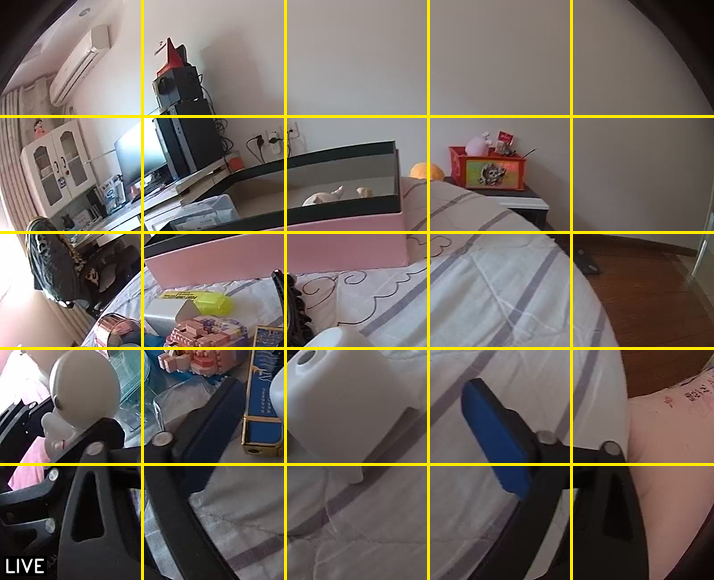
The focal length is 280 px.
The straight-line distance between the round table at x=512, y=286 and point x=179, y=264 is 29.9 centimeters.
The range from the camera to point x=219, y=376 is 14.9 centimeters.
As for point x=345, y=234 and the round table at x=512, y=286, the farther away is point x=345, y=234.
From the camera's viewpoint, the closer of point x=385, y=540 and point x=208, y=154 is point x=385, y=540.
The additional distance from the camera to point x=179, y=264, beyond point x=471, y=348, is 10.0 centimeters.
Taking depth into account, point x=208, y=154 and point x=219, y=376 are 135.0 centimeters apart.
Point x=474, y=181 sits 102.4 centimeters from the camera.
